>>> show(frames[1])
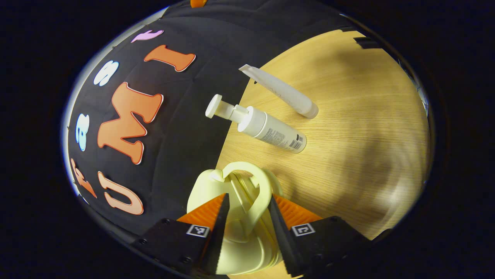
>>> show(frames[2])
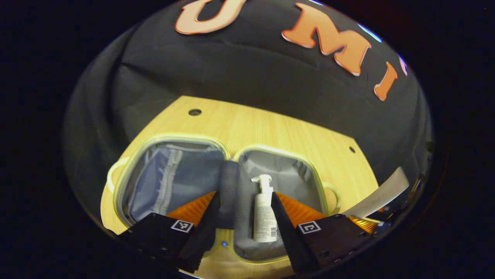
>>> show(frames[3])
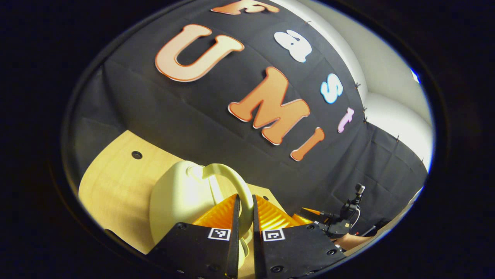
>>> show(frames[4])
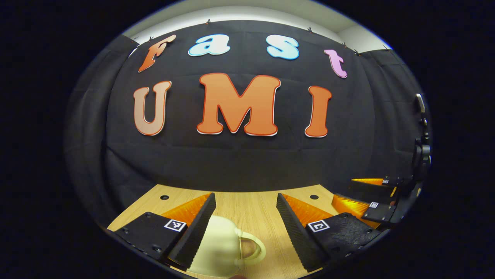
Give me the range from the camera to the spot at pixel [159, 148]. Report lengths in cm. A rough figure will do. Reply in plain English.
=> It's about 61 cm away.
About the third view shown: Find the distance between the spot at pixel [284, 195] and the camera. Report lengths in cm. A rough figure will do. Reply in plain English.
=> Around 102 cm.
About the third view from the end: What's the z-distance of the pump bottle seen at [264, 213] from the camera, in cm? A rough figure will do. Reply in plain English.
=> It's roughly 20 cm from the lens.
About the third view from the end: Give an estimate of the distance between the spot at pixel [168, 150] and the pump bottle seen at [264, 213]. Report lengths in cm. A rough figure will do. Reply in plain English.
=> I get 27 cm.
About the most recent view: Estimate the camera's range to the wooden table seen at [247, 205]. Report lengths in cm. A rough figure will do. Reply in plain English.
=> 52 cm from the camera.
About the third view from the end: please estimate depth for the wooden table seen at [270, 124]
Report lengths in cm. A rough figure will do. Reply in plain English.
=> Depth: 53 cm.
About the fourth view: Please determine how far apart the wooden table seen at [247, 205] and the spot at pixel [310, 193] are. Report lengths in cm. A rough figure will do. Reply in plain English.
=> That's roughly 36 cm.
